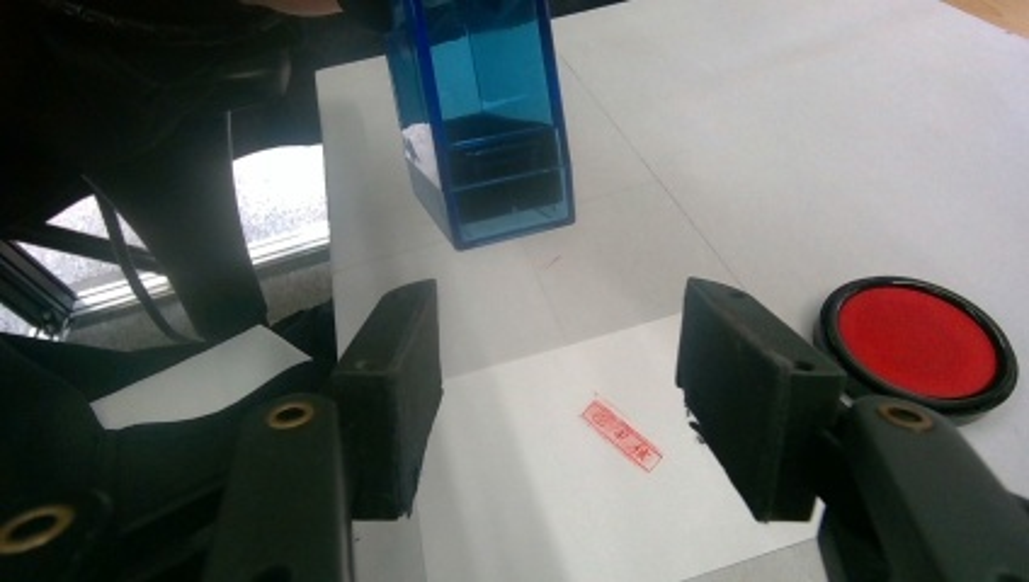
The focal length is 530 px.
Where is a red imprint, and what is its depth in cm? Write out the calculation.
Position in the image: (603, 418)
Endpoints: (587, 407), (656, 464)
Size in pixels = sqrt((656 - 587)^2 + (464 - 407)^2) = 89 px
Physical size ≈ 3.6 cm
Distance = focal length * physical size / size in pixels = 530 * 3.6 / 89 = 21.4 cm
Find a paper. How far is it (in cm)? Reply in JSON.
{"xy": [205, 381], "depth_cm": 29.6}
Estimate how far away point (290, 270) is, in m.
1.251
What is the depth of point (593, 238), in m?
0.290
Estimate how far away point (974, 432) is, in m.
0.199
